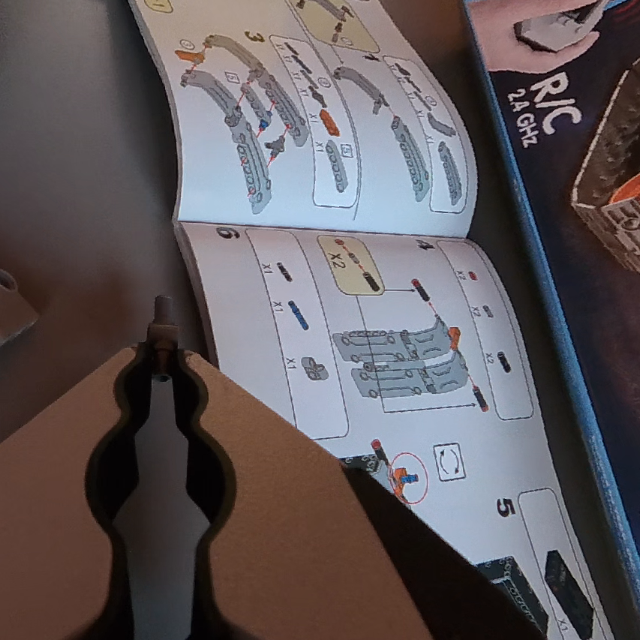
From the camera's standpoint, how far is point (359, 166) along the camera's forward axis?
22.4 cm

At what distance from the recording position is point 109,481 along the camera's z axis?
0.092 m

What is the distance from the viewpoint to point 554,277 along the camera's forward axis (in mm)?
220

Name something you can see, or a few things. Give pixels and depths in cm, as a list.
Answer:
- open instruction booklet (293, 165): 20.6 cm
- small grey pin (162, 323): 14.6 cm

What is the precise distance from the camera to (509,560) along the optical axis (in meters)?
0.200

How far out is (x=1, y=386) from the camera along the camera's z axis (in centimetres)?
13.4

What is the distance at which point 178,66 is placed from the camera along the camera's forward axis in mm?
193

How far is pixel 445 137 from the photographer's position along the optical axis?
0.253 meters
